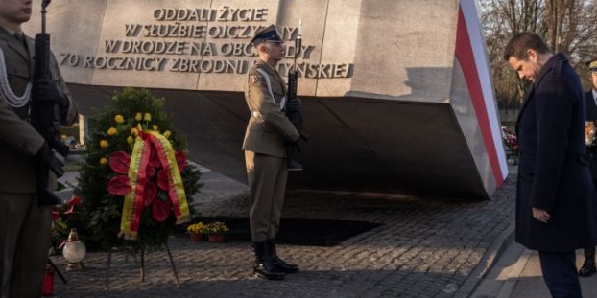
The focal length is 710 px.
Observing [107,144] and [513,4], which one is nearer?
[107,144]

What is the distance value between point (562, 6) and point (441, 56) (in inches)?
1307

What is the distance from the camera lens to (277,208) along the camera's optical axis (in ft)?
20.2

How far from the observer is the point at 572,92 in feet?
13.5

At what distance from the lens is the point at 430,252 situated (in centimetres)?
714

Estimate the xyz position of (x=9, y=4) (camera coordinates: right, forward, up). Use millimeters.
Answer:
(-1477, 3653, 739)

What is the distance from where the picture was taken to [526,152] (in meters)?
4.33

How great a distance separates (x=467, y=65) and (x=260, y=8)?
2.49 metres

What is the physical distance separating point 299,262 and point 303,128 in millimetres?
2645

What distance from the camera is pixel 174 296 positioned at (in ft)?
17.2

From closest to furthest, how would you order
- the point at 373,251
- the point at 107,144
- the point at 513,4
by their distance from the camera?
the point at 107,144 < the point at 373,251 < the point at 513,4

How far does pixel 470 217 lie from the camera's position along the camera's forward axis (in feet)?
30.7

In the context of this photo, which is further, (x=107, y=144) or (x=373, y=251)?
(x=373, y=251)

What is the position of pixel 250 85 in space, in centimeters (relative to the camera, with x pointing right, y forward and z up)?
(-41, 598, 53)

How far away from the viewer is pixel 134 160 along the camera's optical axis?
17.3 feet

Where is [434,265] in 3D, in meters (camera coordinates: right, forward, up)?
(1.27, 6.58, -1.09)

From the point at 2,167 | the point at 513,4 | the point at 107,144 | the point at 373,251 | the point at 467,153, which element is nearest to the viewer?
the point at 2,167

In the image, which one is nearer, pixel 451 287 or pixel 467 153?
pixel 451 287

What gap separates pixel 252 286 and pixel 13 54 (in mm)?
2691

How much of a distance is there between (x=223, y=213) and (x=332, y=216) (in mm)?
1602

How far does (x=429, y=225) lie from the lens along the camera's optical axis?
8751 millimetres

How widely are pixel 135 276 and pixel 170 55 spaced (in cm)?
303

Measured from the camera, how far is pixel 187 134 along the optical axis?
33.0 ft
